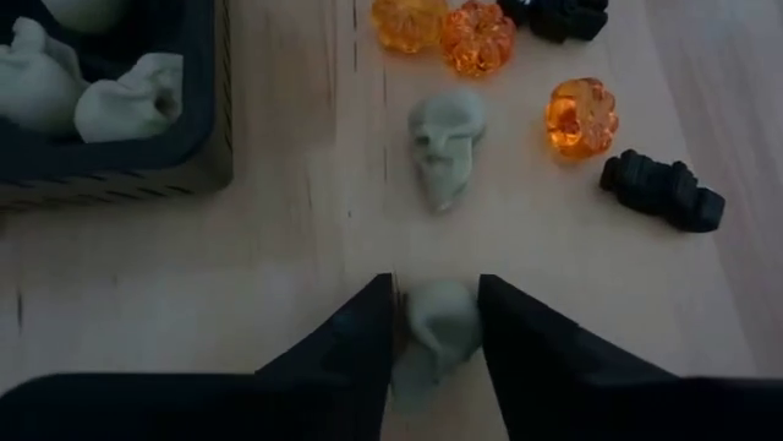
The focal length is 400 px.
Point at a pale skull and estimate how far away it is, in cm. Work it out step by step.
Pixel: (443, 146)
Endpoints: (443, 93), (455, 200)
Size in the image = √((455 − 443)² + (200 − 93)²) = 108 px
Real size ≈ 2.9 cm
Distance from the camera = focal length × real size / size in the image = 400 × 2.9 / 108 = 10.7 cm
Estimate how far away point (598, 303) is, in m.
0.113
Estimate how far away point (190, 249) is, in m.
0.109
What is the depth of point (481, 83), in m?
0.126
